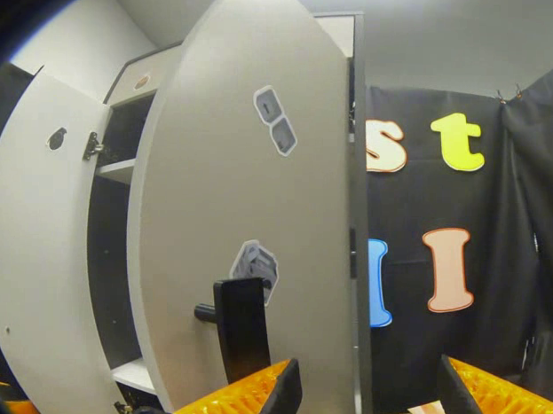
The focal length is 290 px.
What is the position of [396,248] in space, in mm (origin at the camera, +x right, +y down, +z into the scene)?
(336, 132, 732)

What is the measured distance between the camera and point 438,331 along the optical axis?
63.8 centimetres

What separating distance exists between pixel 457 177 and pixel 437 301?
18.83 inches

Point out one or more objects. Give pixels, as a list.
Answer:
- dark handle [240, 331]

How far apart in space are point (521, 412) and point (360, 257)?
256 millimetres

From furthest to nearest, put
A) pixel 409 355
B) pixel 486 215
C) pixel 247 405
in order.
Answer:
pixel 486 215
pixel 409 355
pixel 247 405

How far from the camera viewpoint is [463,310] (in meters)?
0.646

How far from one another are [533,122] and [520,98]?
174 millimetres

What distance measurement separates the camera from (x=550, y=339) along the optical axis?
436 millimetres

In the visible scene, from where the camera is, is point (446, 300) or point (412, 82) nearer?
point (446, 300)

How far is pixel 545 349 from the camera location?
43.9 cm

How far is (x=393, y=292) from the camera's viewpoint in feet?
2.272

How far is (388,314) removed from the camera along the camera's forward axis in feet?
2.162

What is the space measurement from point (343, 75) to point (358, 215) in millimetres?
228

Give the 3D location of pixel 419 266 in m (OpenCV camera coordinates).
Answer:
(0.403, 0.190, 0.708)

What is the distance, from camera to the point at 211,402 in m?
0.090

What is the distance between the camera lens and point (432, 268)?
27.61 inches
